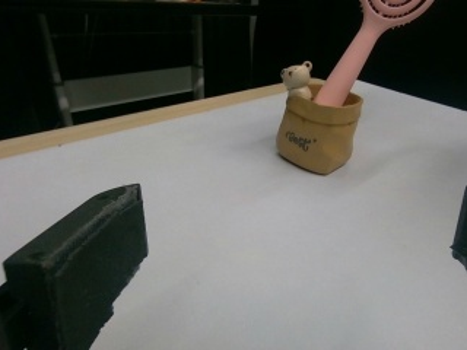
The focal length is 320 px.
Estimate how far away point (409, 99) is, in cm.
63.7
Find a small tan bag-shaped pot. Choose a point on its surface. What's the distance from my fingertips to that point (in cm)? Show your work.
Where the fingertips would meet: at (298, 195), depth ≈ 11.4 cm
Small tan bag-shaped pot: at (317, 127), depth ≈ 31.3 cm
Forward = object depth - fingertip depth = 31.3 - 11.4 = 19.9 cm
Right of the fingertips ≈ 3.6 cm
Down from the fingertips ≈ -5.4 cm
Total distance = sqrt(forward^2 + right^2 + down^2) = sqrt(19.9^2 + 3.6^2 + (-5.4)^2) = 20.9 cm
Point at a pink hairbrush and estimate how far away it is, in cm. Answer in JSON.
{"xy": [384, 18], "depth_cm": 31.8}
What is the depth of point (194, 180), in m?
0.311
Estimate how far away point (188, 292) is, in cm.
19.9
